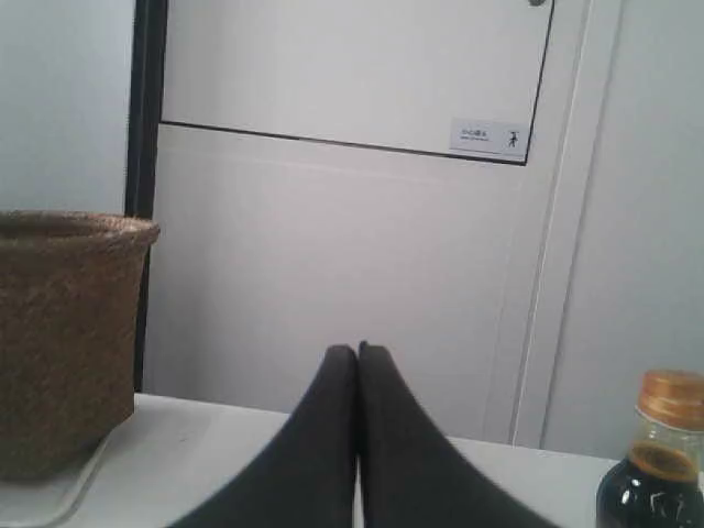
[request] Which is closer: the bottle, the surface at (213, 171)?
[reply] bottle
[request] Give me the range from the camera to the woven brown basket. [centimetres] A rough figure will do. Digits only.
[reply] 54
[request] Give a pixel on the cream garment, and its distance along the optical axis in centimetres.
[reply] cream garment not visible
